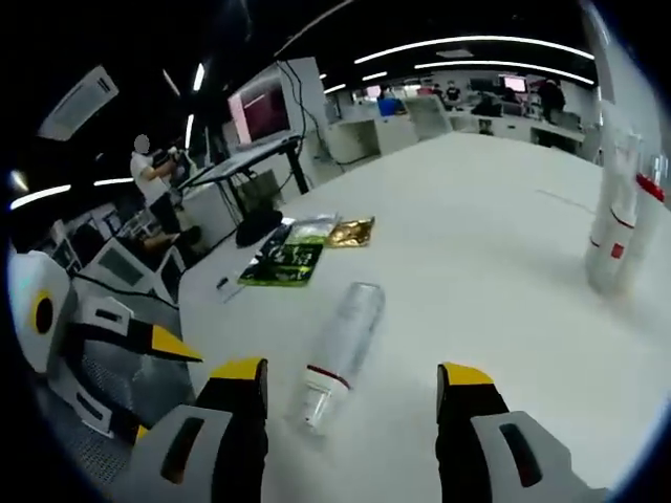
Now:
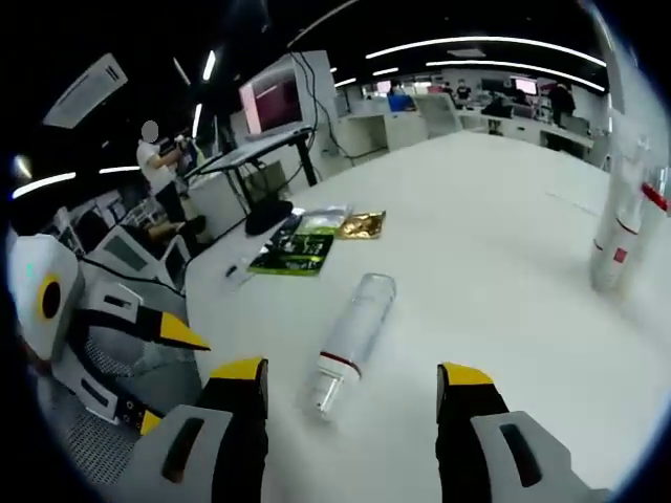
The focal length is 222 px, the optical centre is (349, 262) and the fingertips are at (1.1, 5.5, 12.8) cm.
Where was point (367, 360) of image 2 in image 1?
[355, 372]
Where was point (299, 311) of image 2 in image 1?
[288, 323]
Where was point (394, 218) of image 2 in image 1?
[383, 224]
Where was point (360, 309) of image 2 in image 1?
[347, 320]
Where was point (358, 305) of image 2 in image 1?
[345, 316]
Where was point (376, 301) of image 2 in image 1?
[364, 311]
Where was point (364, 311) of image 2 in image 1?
[352, 322]
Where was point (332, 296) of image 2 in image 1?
[321, 306]
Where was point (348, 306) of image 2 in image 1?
[336, 317]
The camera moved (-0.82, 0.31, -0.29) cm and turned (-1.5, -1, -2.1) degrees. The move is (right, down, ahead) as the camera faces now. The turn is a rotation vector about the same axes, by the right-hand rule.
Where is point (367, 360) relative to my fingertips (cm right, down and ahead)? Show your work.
Same point in image 1: (355, 372)
Lens distortion: small
With the camera's turn undone = (355, 372) rotated by (1.5, 1, 2.1) degrees = (355, 365)
Parallax in x = 355 - 367 = -12 px
Pixels from centre = 355 - 349 = 6 px
Depth = (focal length * move right - pixels from centre * move ahead) / parallax = (222 * (-0.82) - 6 * (-0.29)) / (-12) = (-182.04 - (-1.74)) / (-12) = -180.3 / (-12) = 15.0 cm
Right of the camera ~ 1.3 cm
Down from the camera ~ 7.1 cm
Offset = (right, down, depth) - fingertips = (1.3, 7.1, 15.0) - (1.1, 5.5, 12.8) = (0.2, 1.6, 2.2) cm
Would the fingertips close on that exact spot? no
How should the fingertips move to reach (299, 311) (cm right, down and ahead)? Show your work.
Same point in image 1: (288, 323)
Lens distortion: small
With the camera's turn undone = (288, 323) rotated by (1.5, 1, 2.1) degrees = (290, 314)
Parallax in x = 290 - 299 = -9 px, too small to triangulate
Depth ~ 20.5 cm
Right of the camera ~ -4.8 cm
Down from the camera ~ 4.7 cm
Offset = (right, down, depth) - fingertips = (-4.8, 4.7, 20.5) - (1.1, 5.5, 12.8) = (-5.9, -0.8, 7.7) cm
Would the fingertips close on that exact spot? no
